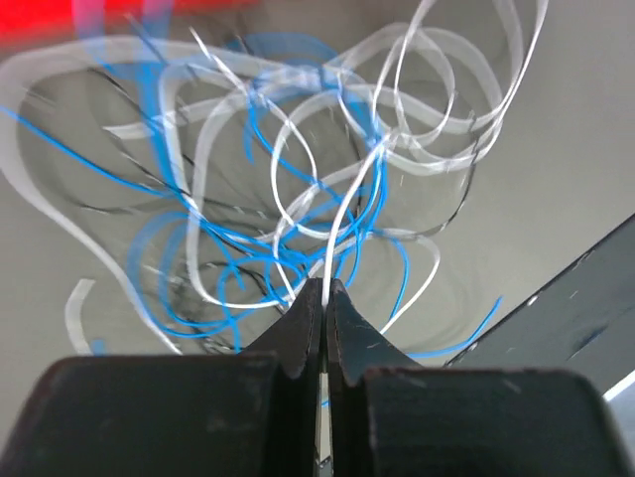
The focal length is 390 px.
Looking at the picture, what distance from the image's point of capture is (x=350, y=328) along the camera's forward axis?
0.10 meters

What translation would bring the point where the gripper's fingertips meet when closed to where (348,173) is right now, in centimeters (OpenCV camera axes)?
(1.4, -5.8, 8.0)

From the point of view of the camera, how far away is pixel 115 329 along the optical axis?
0.23 metres

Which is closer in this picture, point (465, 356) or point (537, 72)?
point (537, 72)

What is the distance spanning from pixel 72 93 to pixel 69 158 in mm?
33

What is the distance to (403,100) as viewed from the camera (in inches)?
8.78

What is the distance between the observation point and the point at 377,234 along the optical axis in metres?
0.24

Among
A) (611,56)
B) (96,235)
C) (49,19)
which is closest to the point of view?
(49,19)

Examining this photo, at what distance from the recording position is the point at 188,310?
9.25 inches

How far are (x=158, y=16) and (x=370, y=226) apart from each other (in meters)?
0.16

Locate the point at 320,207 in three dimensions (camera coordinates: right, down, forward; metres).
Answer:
(-0.001, -0.019, 0.232)

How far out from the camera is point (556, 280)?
277 millimetres

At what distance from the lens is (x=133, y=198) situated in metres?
0.21

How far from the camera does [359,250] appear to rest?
0.24 meters

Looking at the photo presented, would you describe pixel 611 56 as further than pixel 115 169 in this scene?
Yes

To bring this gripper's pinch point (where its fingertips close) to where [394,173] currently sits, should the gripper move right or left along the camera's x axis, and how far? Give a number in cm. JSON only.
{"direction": "right", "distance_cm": 4.2}

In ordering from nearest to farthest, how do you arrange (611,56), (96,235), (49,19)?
1. (49,19)
2. (96,235)
3. (611,56)

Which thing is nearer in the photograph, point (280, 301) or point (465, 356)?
point (280, 301)

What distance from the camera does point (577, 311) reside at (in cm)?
28.6

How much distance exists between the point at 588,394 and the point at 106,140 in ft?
0.74

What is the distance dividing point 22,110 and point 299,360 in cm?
20.6

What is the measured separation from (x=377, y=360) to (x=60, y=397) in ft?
0.09

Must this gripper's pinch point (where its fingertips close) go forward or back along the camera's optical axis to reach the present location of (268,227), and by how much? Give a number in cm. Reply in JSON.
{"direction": "forward", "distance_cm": 8.0}

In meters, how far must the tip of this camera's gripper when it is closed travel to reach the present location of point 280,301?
0.10

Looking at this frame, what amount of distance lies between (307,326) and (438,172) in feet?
0.57

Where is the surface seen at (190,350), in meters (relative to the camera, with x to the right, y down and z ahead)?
(-0.083, 0.070, 0.243)

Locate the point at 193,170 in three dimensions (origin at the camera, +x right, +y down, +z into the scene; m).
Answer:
(-0.071, -0.038, 0.213)
